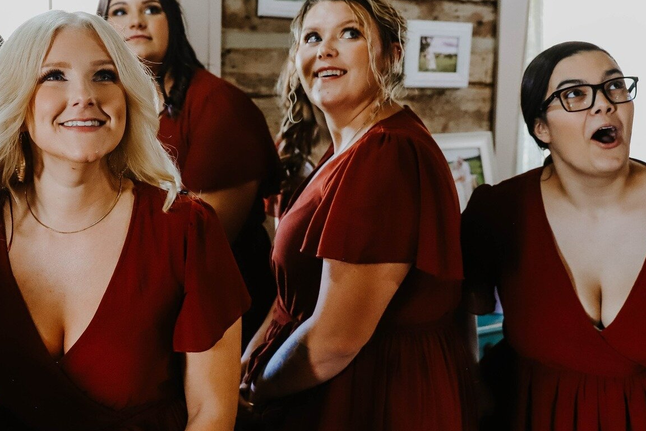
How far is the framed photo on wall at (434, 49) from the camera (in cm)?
308.8
